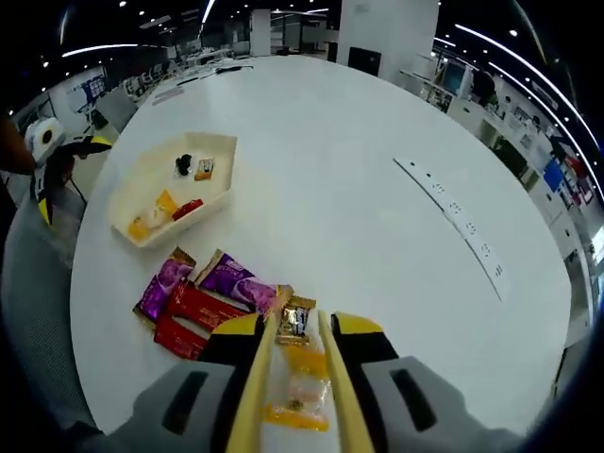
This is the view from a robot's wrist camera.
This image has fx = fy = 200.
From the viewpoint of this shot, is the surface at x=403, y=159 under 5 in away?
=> No.
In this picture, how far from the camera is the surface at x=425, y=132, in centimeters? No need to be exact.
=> ~39 cm.
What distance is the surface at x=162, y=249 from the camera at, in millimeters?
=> ~186 mm.
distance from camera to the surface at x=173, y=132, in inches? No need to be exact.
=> ~14 in.
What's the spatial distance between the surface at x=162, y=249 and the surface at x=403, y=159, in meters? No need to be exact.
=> ~0.39 m.
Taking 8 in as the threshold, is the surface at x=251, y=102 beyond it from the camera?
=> Yes.
